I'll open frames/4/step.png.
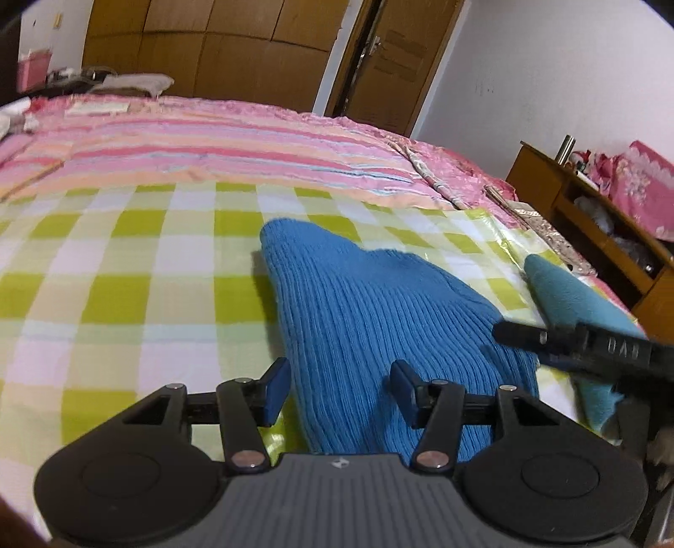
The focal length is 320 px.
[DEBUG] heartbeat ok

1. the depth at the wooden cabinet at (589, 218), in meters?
0.997
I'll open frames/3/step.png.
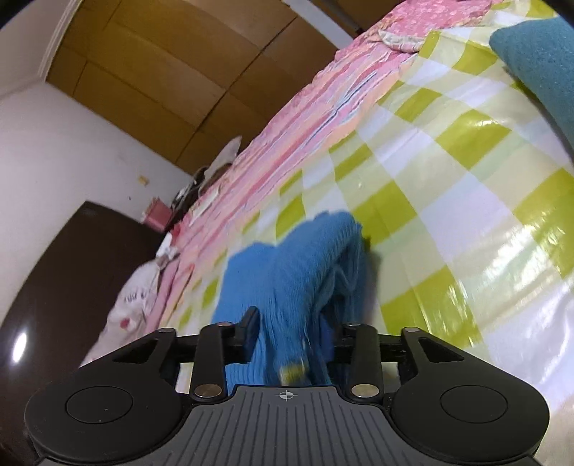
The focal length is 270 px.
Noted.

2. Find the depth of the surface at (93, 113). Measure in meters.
1.731
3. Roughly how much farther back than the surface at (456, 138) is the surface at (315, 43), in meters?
1.381
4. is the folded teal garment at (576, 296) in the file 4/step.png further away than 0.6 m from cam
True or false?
False
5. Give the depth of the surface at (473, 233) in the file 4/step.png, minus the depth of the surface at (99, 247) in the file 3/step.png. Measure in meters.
-0.656
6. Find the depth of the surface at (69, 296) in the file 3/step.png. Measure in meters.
0.902
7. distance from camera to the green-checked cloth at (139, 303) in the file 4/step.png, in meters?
0.206
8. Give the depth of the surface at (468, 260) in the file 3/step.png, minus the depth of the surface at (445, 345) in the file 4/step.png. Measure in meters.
-0.057
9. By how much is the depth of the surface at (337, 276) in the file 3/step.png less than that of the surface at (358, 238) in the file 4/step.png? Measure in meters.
0.204
